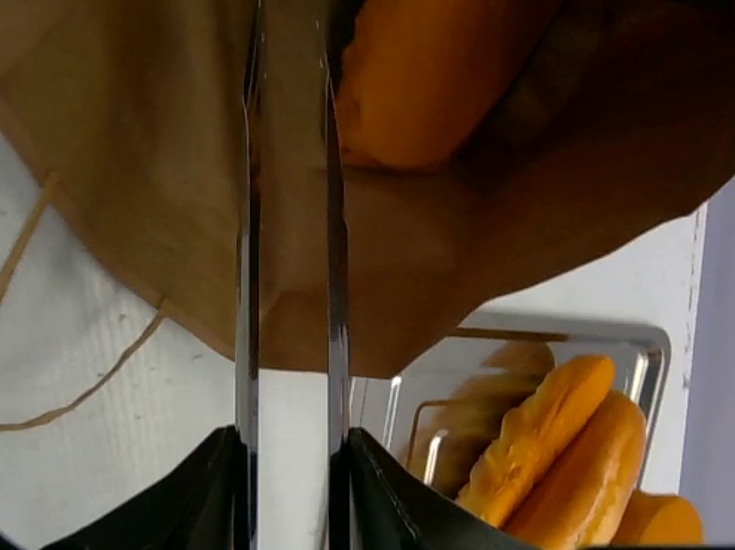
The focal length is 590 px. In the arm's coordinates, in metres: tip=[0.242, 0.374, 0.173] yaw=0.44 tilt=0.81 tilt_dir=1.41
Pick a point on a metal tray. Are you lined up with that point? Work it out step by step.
Metal tray: pixel (387, 405)
Spot straight below the gripper: (124, 310)
Error right in the image ≈ 0.162 m
Error up in the image ≈ -0.076 m
Image right, in the arm's axes = (cos(yaw), sin(yaw)) = (cos(0.44), sin(0.44)) = (0.905, 0.426)
Image up, in the arm's axes = (-sin(yaw), cos(yaw)) = (-0.426, 0.905)
Move = error right × image right + error up × image up = 0.162 × (0.905, 0.426) + (-0.076) × (-0.426, 0.905) = (0.179, 0.000) m
Target = tip + move = (0.242, 0.374) + (0.179, 0.000) = (0.421, 0.374) m
Length of the move = √(0.179² + 0.000²) = 0.179 m
Lined up (within 0.02 m)? 0.179 ≥ 0.02, so no
